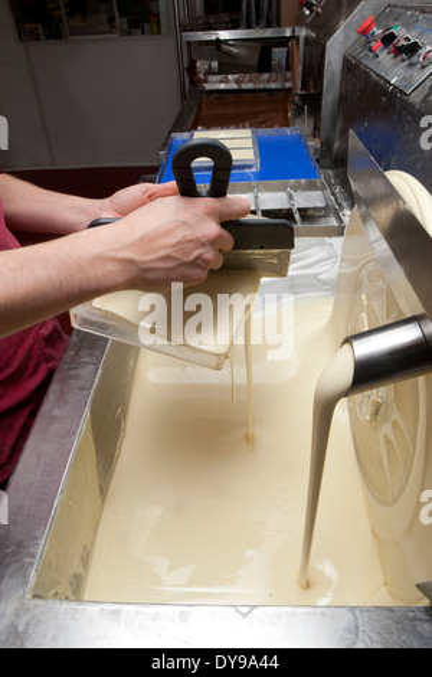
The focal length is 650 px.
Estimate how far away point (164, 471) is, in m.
0.87
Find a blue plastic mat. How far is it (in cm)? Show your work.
Position in the image: (272, 157)
Endpoints: (162, 166), (313, 156)
Span in pixels = √((313 - 162)² + (166 - 156)²) = 151 px
True span ≈ 31.2 cm
Distance from the camera = focal length · true span / span in pixels = 650 · 31.2 / 151 = 134.3 cm
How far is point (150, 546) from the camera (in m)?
0.79
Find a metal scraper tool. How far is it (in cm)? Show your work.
Position in the image: (246, 231)
Endpoints: (176, 151), (287, 272)
Span in pixels = √((287 - 176)² + (272 - 151)²) = 164 px
True span ≈ 17.7 cm
Distance from the camera = focal length · true span / span in pixels = 650 · 17.7 / 164 = 70.2 cm
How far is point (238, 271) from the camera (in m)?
0.78
